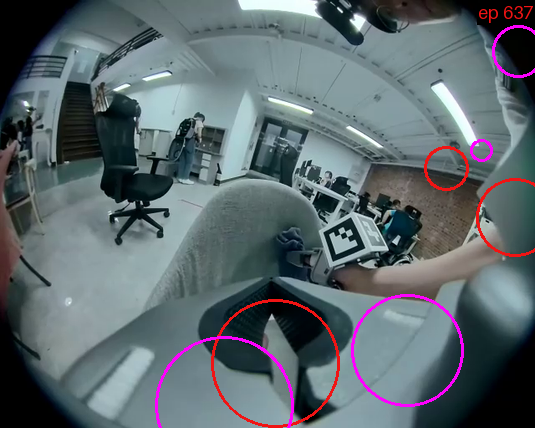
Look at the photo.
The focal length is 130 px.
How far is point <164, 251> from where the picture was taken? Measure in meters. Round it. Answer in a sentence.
The z-distance from the camera to point <164, 251> is 0.8 m.
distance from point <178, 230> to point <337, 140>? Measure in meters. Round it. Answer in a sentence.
In the real scene, point <178, 230> and point <337, 140> are separated by 5.4 m, point to point.
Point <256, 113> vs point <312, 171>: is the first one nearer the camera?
no
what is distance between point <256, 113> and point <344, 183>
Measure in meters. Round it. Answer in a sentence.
Point <256, 113> and point <344, 183> sit about 3.4 m from each other.
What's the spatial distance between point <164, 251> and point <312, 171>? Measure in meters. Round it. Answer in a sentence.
Going straight from point <164, 251> to point <312, 171> covers 2.7 m.
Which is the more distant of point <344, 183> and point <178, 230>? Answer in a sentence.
Given point <344, 183> and point <178, 230>, the farther one from the lens is point <344, 183>.
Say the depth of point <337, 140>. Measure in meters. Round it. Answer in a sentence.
From the lens, point <337, 140> is about 4.0 m away.
